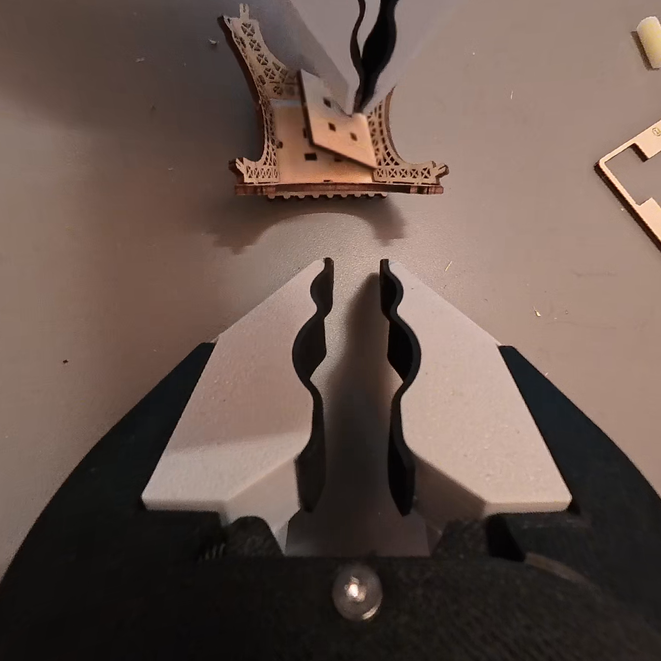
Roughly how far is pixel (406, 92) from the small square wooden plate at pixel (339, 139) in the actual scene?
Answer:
5.4 cm
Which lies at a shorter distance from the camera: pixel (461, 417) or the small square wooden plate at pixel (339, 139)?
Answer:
pixel (461, 417)
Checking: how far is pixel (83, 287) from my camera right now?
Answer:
14.1 cm
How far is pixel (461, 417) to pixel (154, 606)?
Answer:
5.3 cm
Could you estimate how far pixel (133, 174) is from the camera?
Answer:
15.1 cm
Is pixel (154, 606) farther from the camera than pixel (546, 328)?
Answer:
no
